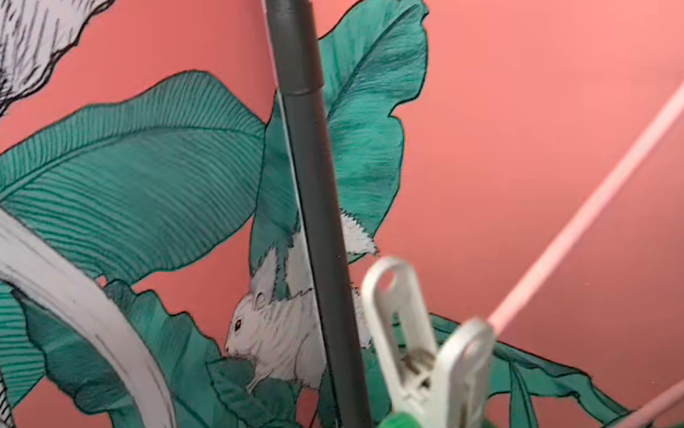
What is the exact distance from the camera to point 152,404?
2.045 ft

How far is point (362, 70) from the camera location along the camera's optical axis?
0.673 metres

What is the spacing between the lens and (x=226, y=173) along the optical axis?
0.657m

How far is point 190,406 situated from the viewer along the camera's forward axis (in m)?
0.669

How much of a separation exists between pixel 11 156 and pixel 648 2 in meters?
0.520

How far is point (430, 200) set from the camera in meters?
0.686

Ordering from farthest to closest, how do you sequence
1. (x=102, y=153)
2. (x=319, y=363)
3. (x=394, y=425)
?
(x=319, y=363) > (x=102, y=153) > (x=394, y=425)

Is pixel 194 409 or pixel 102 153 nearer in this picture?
pixel 102 153

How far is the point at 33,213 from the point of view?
18.88 inches

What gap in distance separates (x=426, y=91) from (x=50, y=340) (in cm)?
44.3

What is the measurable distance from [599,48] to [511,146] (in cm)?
11.2

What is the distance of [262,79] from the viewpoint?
0.678m

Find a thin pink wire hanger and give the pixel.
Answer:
[682,98]

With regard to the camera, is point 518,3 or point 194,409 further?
point 194,409

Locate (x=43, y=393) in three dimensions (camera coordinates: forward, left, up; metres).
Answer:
(0.516, 0.288, -0.161)

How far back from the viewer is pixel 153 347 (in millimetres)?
613

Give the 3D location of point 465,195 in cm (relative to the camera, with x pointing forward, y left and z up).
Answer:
(65.7, -12.2, 1.8)

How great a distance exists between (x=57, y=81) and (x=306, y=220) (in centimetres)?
27.4
